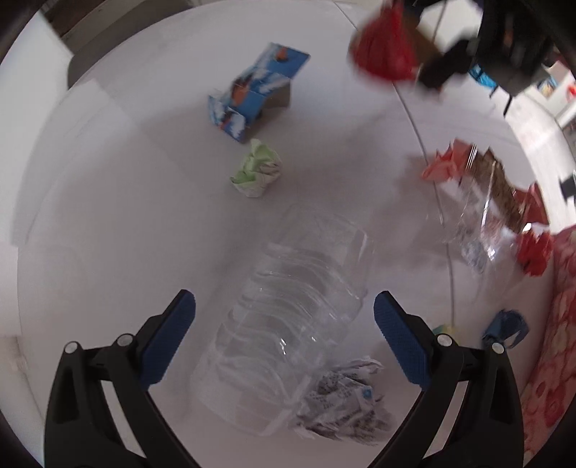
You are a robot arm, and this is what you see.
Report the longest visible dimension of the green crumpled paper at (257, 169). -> 3.9 cm.
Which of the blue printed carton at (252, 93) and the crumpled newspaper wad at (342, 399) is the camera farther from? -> The blue printed carton is deeper.
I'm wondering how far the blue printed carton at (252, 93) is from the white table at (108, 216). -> They're about 17.8 cm apart.
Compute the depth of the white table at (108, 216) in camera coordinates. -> Depth: 16.9 cm.
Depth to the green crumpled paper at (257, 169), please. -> Looks like 14.2 cm.
